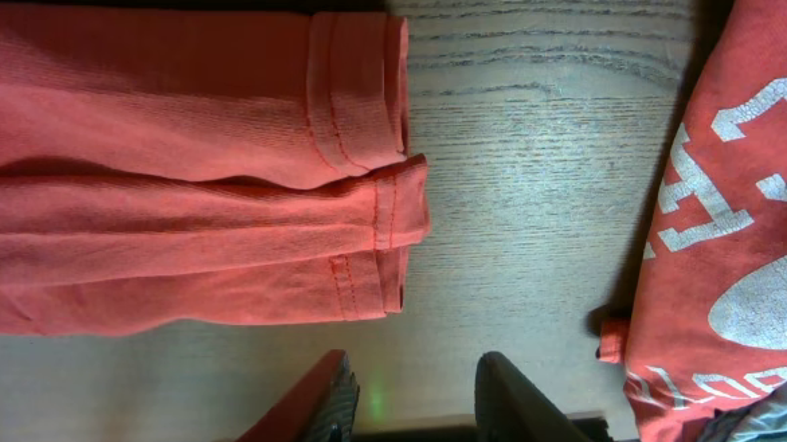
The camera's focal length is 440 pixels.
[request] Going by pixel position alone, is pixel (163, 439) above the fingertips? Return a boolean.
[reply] False
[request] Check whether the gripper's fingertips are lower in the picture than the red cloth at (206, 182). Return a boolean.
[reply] True
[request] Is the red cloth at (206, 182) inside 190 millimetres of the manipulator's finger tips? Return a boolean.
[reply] True
